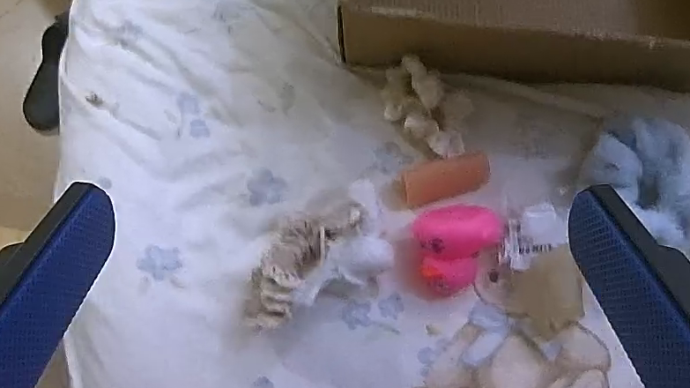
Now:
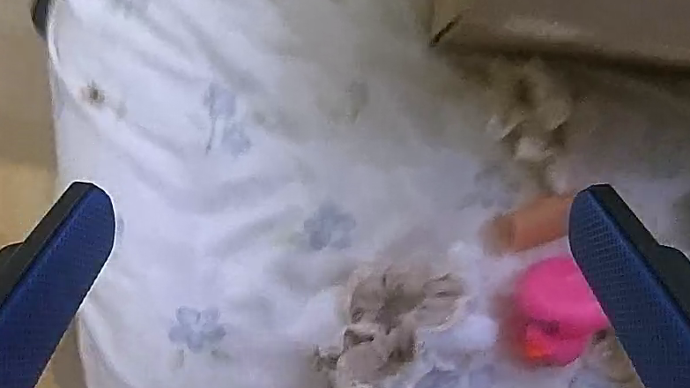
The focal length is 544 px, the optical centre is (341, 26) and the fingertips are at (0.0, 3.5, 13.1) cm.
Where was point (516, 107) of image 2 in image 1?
[404, 97]
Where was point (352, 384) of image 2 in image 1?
[274, 272]
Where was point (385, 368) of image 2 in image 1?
[300, 264]
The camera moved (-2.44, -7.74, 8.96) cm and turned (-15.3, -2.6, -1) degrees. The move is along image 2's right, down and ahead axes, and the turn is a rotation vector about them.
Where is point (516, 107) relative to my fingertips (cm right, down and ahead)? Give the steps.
In image 1: (404, 97)
Lens distortion: small
With the camera's turn undone = (404, 97) rotated by (15.3, 2.6, 1) degrees = (429, -48)
Disparity in y = -48 - 107 = -155 px
Pixels from centre = -48 - 26 = -74 px
Depth = (focal length * move down - pixels from centre * move ahead) / disparity = (544 * (-7.74) - (-74) * 8.96) / (-155) = (-4210.56 - (-663.04)) / (-155) = -3547.52 / (-155) = 22.9 cm
Right of the camera: about 7.7 cm
Down from the camera: about 3.5 cm
Offset = (right, down, depth) - fingertips = (7.7, 3.5, 22.9) - (0.0, 3.5, 13.1) = (7.7, 0.0, 9.8) cm
Between the fingers? no
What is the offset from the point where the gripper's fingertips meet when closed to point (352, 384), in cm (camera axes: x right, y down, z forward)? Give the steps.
In image 1: (274, 272)
Lens distortion: too large to triangulate
Estimated depth: about 15.9 cm
Right of the camera: about 0.4 cm
Down from the camera: about 12.4 cm
Offset = (right, down, depth) - fingertips = (0.4, 12.4, 15.9) - (0.0, 3.5, 13.1) = (0.4, 8.9, 2.8) cm
Between the fingers? no
